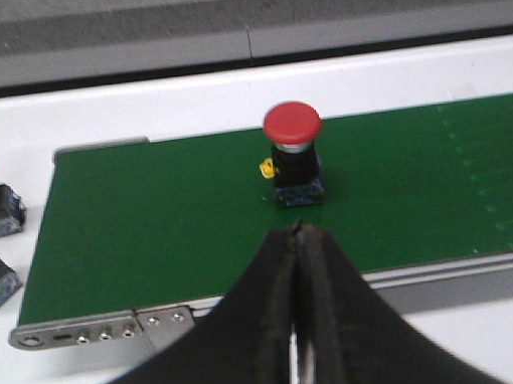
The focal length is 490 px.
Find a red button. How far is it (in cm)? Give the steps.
Position in the image: (291, 123)
Edge pixels: (264, 123), (321, 123)
Size in the image = 321 − 264 = 57 px
True size ≈ 3.7 cm
Depth = focal length × true size ÷ size in the image = 490 × 3.7 ÷ 57 = 31.8 cm
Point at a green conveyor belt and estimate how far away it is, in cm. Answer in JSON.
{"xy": [157, 223], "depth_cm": 36.1}
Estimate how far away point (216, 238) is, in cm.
35.1
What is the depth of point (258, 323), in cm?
7.5
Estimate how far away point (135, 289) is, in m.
0.33
